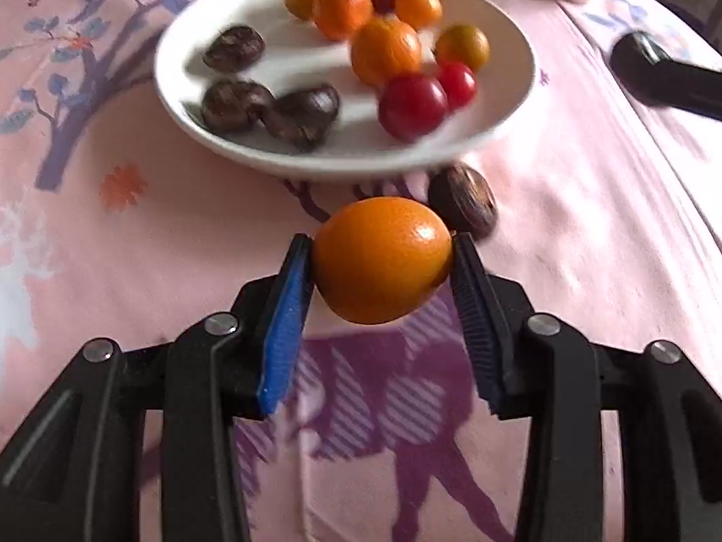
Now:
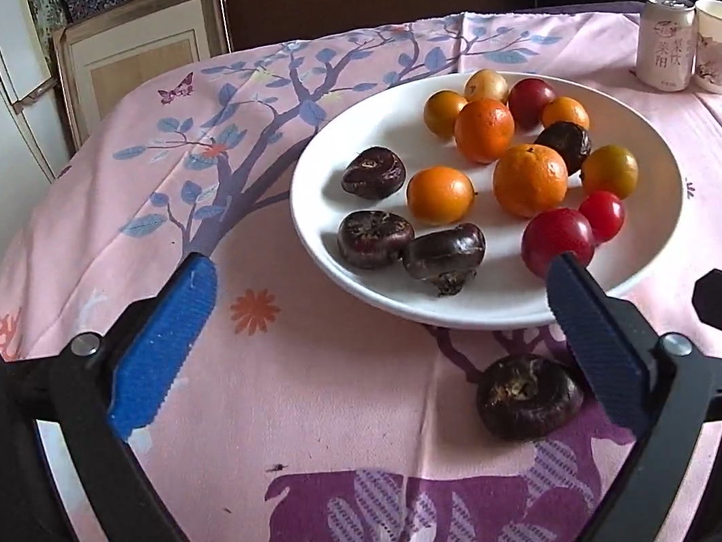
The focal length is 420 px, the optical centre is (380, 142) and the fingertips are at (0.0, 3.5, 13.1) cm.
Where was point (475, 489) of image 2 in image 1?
[354, 345]
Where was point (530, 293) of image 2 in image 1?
[385, 150]
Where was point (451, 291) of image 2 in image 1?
[309, 148]
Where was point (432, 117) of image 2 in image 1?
out of view
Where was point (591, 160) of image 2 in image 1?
[444, 36]
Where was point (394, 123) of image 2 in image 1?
[255, 4]
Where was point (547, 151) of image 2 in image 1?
[402, 25]
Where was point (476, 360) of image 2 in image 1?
[334, 211]
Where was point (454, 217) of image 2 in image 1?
[311, 82]
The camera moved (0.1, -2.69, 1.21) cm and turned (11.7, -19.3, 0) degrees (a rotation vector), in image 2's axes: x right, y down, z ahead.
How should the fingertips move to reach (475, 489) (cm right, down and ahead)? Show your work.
Match in image 1: (354, 345)
Lens distortion: too large to triangulate
Depth ~ 12.6 cm
Right of the camera ~ 3.9 cm
Down from the camera ~ 14.3 cm
Offset = (right, down, depth) - fingertips = (3.9, 14.3, 12.6) - (0.0, 3.5, 13.1) = (3.9, 10.8, -0.5) cm
Between the fingers? no
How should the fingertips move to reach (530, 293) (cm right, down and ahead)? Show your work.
Match in image 1: (385, 150)
Lens distortion: too large to triangulate
Depth ~ 19.7 cm
Right of the camera ~ 7.8 cm
Down from the camera ~ 7.8 cm
Offset = (right, down, depth) - fingertips = (7.8, 7.8, 19.7) - (0.0, 3.5, 13.1) = (7.8, 4.3, 6.6) cm
Between the fingers? no
